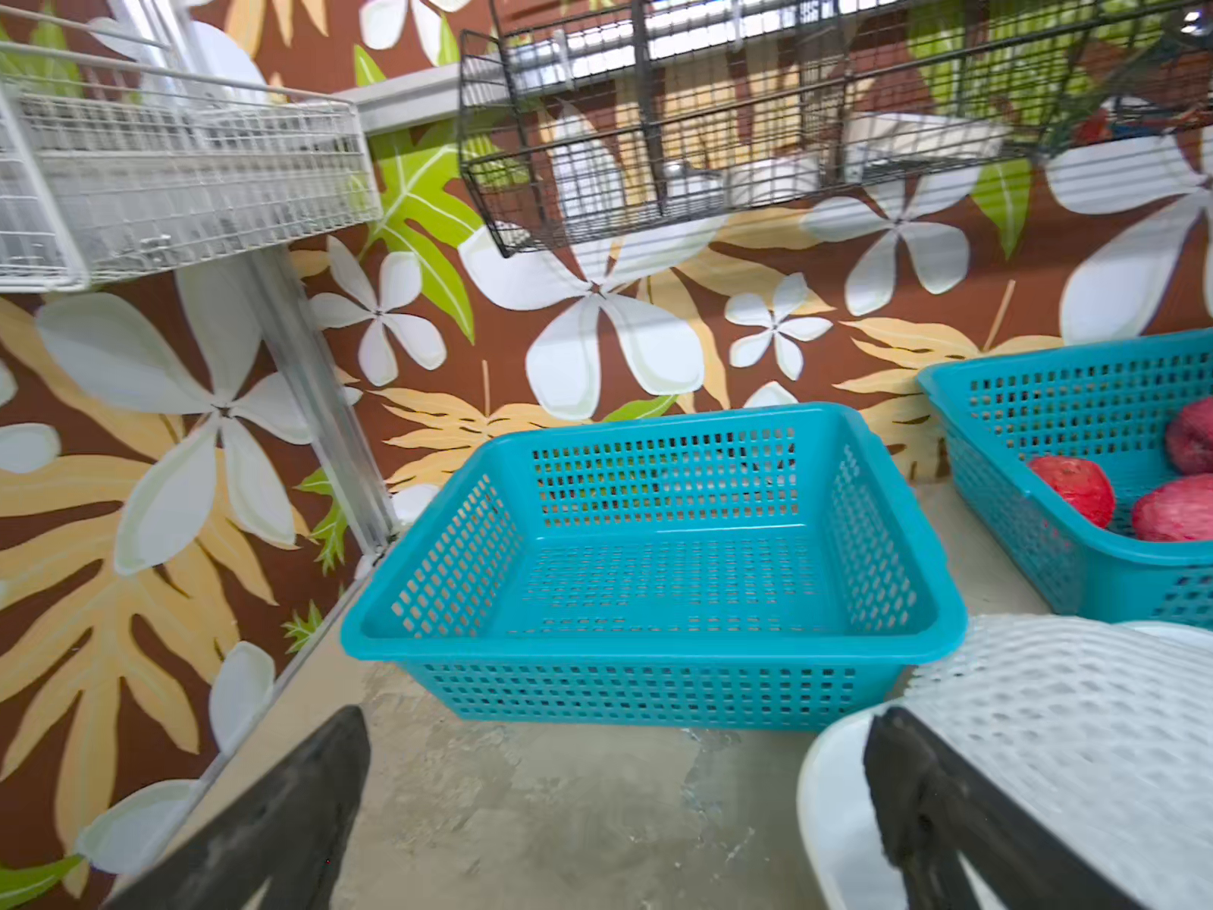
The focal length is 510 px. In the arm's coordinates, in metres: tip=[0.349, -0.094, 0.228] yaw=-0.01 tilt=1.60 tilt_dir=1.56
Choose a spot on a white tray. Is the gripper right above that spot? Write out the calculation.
White tray: pixel (832, 795)
Spot straight below the gripper: below the image
Gap right in the image ≈ 0.074 m
Gap up in the image ≈ 0.087 m
Image right, in the arm's axes = (cos(yaw), sin(yaw)) = (cos(-0.01), sin(-0.01)) = (1.000, -0.010)
Image up, in the arm's axes = (-sin(yaw), cos(yaw)) = (0.010, 1.000)
Move = gap right × image right + gap up × image up = 0.074 × (1.000, -0.010) + 0.087 × (0.010, 1.000) = (0.075, 0.086) m
Goal = tip + move = (0.349, -0.094) + (0.075, 0.086) = (0.424, -0.008) m
Distance to move = √(0.075² + 0.086²) = 0.114 m
Lined up (within 0.02 m)? 0.114 ≥ 0.02, so no
